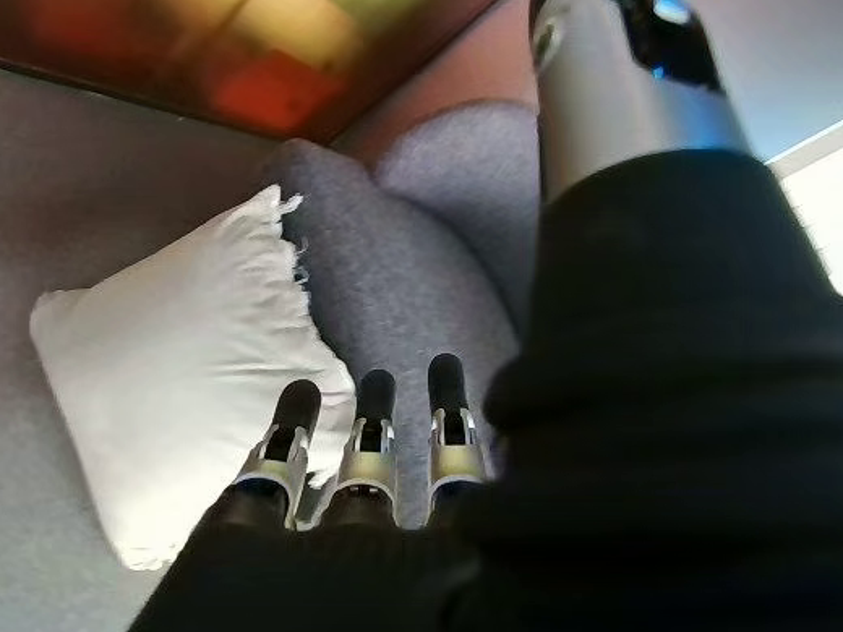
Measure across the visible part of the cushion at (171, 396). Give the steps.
True span ≈ 27.8 cm
Endpoints: (75, 443), (313, 329)
Span in pixels = sqrt((313 - 75)^2 + (443 - 329)^2) = 264 px
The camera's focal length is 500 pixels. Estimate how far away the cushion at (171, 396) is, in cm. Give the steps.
Distance from the camera = focal length * true span / span in pixels = 500 * 27.8 / 264 = 52.7 cm
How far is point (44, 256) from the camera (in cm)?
68.6
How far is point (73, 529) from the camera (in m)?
0.546
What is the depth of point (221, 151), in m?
1.089
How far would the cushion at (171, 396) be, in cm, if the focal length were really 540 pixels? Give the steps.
Distance from the camera = focal length * true span / span in pixels = 540 * 27.8 / 264 = 56.9 cm
